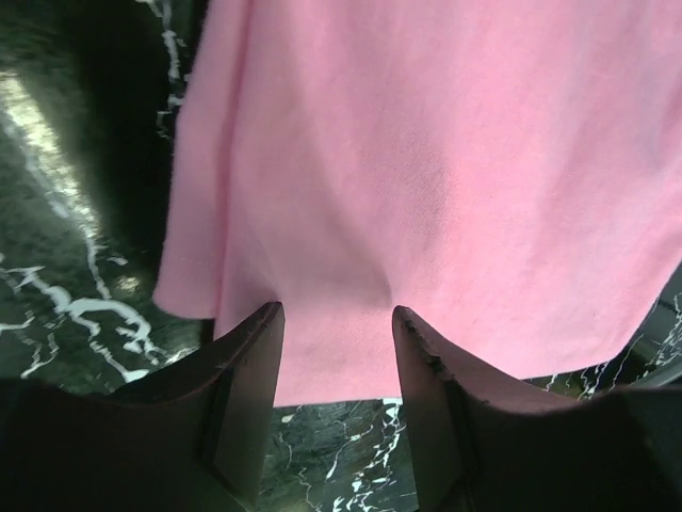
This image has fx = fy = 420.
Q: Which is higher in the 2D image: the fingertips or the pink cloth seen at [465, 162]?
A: the pink cloth seen at [465, 162]
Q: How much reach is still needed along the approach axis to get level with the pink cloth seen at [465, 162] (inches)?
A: 1.5 inches
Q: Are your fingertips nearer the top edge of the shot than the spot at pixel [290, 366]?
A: yes
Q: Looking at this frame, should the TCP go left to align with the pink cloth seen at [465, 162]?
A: no
